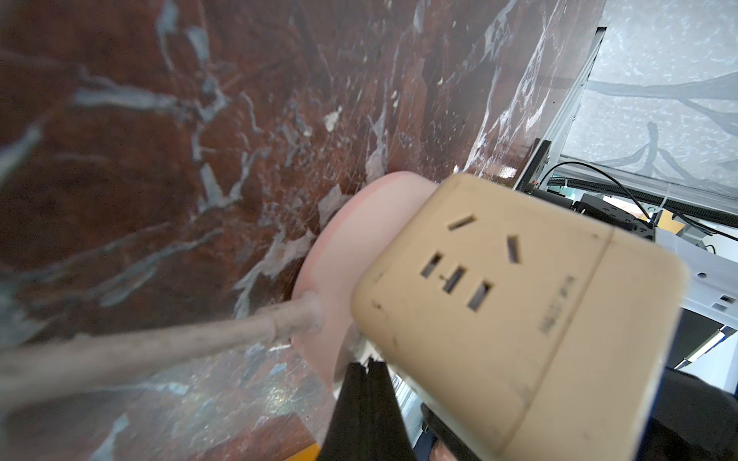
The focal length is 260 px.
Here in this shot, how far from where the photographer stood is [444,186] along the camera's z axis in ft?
0.293

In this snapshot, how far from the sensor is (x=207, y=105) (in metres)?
0.056

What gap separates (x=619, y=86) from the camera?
0.479 metres

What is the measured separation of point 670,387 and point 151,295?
0.165 meters

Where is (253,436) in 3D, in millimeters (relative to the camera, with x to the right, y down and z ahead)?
(-52, 89, 118)

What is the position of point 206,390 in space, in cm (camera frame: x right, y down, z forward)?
(-5.4, 5.1, 8.7)

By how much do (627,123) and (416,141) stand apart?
0.651m

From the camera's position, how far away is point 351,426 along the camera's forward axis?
0.215 ft

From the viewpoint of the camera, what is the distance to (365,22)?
3.08 inches

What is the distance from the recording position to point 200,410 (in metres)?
0.088

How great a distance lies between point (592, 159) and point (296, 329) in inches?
31.45

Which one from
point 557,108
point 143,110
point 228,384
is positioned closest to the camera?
point 143,110

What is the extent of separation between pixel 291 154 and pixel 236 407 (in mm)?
95

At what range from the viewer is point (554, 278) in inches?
2.66

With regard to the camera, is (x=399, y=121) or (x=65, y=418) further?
(x=399, y=121)

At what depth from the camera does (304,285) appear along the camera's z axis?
0.095 meters

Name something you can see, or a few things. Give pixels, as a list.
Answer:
- cord [139, 352]

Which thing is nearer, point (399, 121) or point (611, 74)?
point (399, 121)
